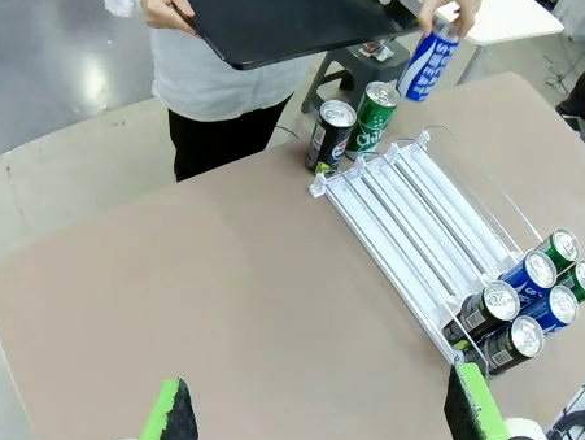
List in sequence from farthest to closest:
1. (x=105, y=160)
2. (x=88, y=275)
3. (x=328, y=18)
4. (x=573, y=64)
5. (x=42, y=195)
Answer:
1. (x=573, y=64)
2. (x=105, y=160)
3. (x=42, y=195)
4. (x=328, y=18)
5. (x=88, y=275)

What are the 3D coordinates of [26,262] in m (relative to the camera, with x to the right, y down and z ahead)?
(-0.354, 0.052, 0.556)

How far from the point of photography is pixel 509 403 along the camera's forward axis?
58.3 cm

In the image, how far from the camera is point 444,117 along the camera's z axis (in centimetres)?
86.5

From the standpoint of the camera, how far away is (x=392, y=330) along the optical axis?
60.9cm

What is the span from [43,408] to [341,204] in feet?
1.614

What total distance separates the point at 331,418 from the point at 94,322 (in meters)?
0.315

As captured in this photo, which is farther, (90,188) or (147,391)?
(90,188)

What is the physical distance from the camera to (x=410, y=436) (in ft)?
1.758

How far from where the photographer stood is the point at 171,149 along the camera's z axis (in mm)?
1779

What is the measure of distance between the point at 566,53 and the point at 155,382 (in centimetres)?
351.2

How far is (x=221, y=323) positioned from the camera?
1.867 ft

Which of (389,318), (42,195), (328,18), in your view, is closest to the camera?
(389,318)

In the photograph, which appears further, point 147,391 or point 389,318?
point 389,318

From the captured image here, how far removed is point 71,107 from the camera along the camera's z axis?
1801 millimetres

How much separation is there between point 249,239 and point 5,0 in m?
2.534

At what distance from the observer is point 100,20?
84.65 inches

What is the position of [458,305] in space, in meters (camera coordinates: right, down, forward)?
(0.239, 0.120, 0.639)

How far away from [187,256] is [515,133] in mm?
710

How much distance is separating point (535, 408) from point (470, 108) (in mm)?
593

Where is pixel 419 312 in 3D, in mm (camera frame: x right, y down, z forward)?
(175, 125, 621)

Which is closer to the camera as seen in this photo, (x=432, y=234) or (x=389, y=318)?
(x=389, y=318)

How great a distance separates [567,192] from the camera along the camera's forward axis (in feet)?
2.760
